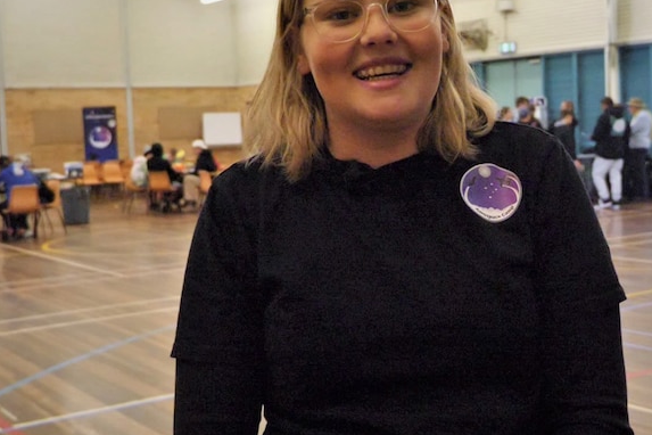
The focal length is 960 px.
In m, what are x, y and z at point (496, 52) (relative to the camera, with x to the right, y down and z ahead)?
(3.45, -3.33, 19.24)

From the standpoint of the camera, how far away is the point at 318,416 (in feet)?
4.37

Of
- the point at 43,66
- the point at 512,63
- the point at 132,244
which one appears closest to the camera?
the point at 132,244

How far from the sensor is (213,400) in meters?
1.38

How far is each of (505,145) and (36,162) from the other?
23.2 meters

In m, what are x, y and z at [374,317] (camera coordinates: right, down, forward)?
(0.07, 0.13, 1.29)

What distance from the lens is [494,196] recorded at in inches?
53.1

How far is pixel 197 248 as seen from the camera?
4.67ft

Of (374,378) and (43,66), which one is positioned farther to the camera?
(43,66)

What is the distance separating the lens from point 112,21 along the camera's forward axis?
2441cm

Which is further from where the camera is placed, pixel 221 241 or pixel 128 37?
pixel 128 37

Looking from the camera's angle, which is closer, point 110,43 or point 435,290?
point 435,290

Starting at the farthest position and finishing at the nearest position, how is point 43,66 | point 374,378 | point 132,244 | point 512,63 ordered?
point 43,66
point 512,63
point 132,244
point 374,378

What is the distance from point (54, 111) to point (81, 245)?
11.2 metres

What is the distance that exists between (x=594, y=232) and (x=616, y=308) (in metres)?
0.11

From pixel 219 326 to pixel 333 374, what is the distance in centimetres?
19

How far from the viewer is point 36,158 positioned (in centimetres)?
2347

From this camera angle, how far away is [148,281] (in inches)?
382

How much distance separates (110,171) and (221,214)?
846 inches

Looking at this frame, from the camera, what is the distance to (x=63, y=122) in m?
23.7

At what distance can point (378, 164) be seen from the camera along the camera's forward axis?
1.43 m

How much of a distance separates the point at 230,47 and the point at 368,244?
84.3 feet

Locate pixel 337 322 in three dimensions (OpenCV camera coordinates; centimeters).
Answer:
(2, 14, 131)
